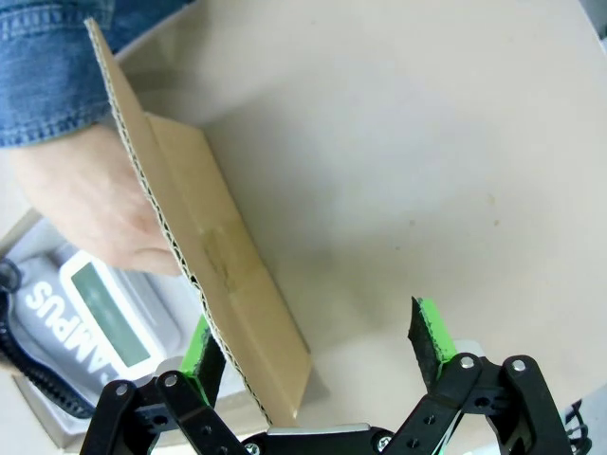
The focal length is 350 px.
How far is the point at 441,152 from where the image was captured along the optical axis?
212mm

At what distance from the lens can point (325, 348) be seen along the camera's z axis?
246 millimetres

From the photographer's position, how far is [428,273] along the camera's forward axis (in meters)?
0.22

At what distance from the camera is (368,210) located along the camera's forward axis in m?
0.23

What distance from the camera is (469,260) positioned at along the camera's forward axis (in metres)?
0.21

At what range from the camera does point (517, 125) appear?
0.640 feet

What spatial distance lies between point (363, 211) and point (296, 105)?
89mm

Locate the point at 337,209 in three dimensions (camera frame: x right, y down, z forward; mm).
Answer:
(27, -20, 234)

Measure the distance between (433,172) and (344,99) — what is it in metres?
0.08

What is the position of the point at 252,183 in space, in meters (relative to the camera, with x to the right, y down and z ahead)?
(-0.033, -0.040, 0.248)

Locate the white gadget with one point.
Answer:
[100,313]

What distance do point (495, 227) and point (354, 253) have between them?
10.0 centimetres

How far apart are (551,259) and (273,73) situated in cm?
24.1

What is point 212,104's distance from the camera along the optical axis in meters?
0.25

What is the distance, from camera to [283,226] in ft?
0.81
